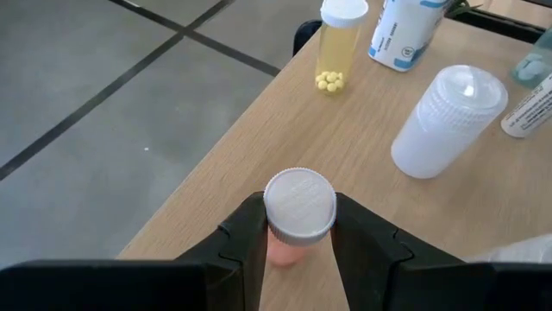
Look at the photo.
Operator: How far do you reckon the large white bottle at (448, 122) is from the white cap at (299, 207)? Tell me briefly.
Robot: I get 0.086 m.
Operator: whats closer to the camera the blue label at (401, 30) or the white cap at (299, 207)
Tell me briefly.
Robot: The white cap, it seems.
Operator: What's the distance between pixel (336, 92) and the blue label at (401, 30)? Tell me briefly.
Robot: ~0.060 m
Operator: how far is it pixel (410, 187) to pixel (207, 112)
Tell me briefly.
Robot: My estimate is 1.368 m.
